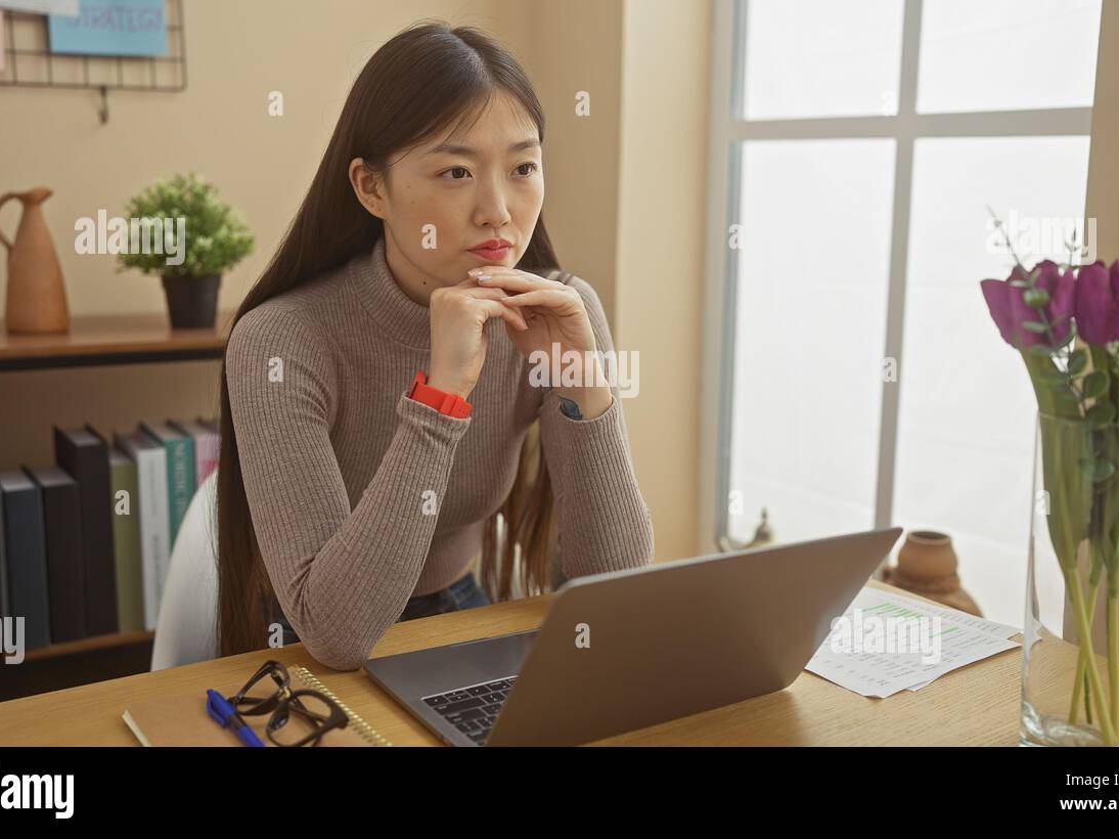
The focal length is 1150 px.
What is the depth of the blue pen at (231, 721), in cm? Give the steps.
Edge pixels: (206, 692), (264, 746)
True span across the line of sight: about 6.3 cm
Apparent span = sqrt((264 - 206)^2 + (746 - 692)^2) = 79 px
Depth = focal length * true span / apparent span = 1150 * 6.3 / 79 = 91.7 cm
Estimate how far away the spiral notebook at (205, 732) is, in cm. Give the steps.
Edge pixels: (120, 718), (364, 720)
True span across the line of sight: about 19.4 cm
Apparent span = sqrt((364 - 120)^2 + (720 - 718)^2) = 244 px
Depth = focal length * true span / apparent span = 1150 * 19.4 / 244 = 91.4 cm
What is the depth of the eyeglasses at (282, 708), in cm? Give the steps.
Edge pixels: (258, 667), (347, 727)
True span across the line of sight: about 8.7 cm
Apparent span = sqrt((347 - 258)^2 + (727 - 667)^2) = 107 px
Depth = focal length * true span / apparent span = 1150 * 8.7 / 107 = 93.5 cm
